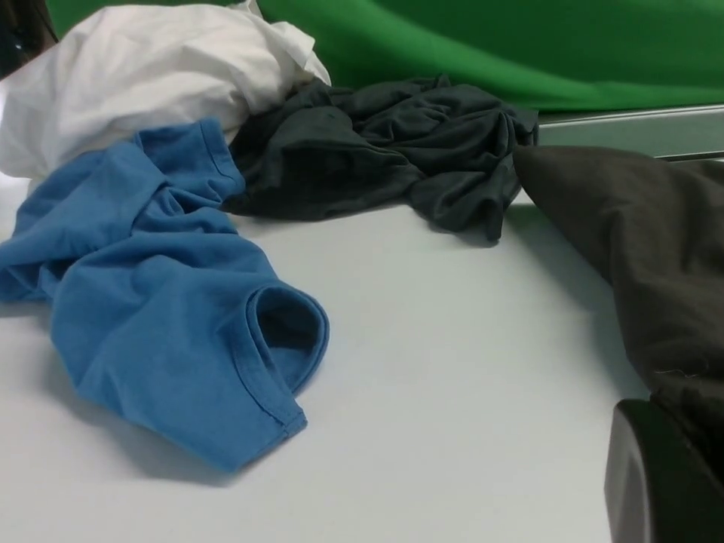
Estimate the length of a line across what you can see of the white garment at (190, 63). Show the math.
Actual size ≈ 23.6 cm
Edges: (2, 112), (306, 34)
Apparent size = √((306 − 2)² + (112 − 34)²) = 314 px
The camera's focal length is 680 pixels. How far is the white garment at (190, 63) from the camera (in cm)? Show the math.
Depth = focal length × actual size / apparent size = 680 × 23.6 / 314 = 51.1 cm
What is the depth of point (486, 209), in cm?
48.1
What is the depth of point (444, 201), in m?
0.499
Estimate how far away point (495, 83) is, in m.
0.612
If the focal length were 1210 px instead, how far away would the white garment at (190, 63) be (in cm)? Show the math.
Depth = focal length × actual size / apparent size = 1210 × 23.6 / 314 = 90.9 cm
